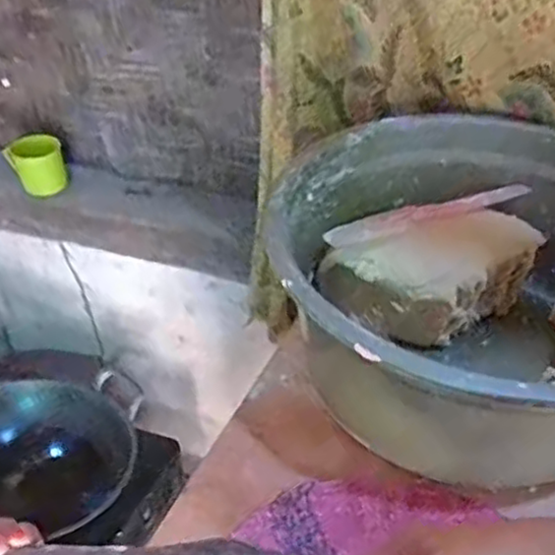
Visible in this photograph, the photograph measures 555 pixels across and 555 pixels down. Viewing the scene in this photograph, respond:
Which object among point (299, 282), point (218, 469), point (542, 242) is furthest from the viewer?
point (542, 242)

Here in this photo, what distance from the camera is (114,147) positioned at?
1264 millimetres

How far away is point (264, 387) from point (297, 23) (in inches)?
17.47

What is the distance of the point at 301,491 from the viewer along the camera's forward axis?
607 millimetres

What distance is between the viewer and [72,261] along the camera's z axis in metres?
1.248

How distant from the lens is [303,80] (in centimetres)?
94.6

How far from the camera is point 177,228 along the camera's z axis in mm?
1172

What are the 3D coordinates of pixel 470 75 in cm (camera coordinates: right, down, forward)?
(21.6, -21.4, 82.6)

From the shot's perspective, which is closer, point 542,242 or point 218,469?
point 218,469

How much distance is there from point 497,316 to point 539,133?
199 mm

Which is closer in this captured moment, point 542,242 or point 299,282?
point 299,282

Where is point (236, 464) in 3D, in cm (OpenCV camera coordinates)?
(-3.7, 17.4, 63.4)

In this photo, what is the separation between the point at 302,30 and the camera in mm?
920

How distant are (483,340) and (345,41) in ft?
1.252

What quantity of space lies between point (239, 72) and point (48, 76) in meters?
0.334

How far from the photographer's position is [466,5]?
0.800 m

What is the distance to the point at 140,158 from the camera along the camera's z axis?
1.260 metres

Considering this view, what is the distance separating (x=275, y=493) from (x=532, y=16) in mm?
557

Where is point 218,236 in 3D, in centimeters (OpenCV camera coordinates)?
(-8.9, -5.4, 116.7)

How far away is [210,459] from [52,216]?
73.2cm

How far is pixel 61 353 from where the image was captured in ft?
4.692

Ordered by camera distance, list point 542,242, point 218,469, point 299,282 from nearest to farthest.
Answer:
1. point 299,282
2. point 218,469
3. point 542,242
